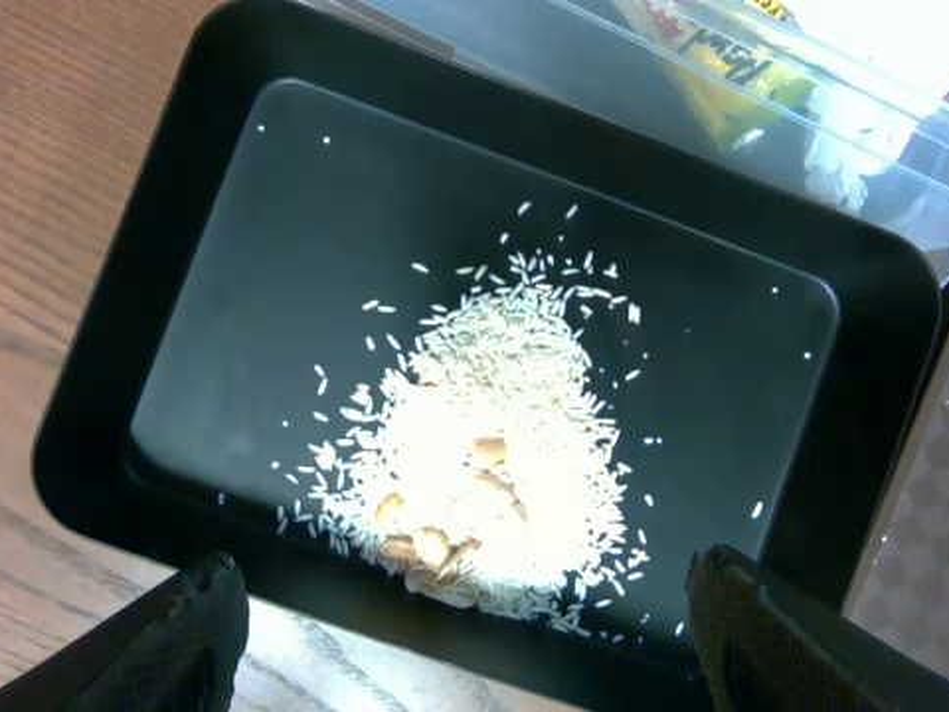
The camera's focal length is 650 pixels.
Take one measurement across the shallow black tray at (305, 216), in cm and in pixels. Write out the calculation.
True size ≈ 27.2 cm
Edges: (114, 241), (866, 527)
Apparent size = sqrt((866 - 114)^2 + (527 - 241)^2) = 805 px
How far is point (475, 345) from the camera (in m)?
0.246
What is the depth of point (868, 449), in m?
0.228
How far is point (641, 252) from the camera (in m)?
0.252
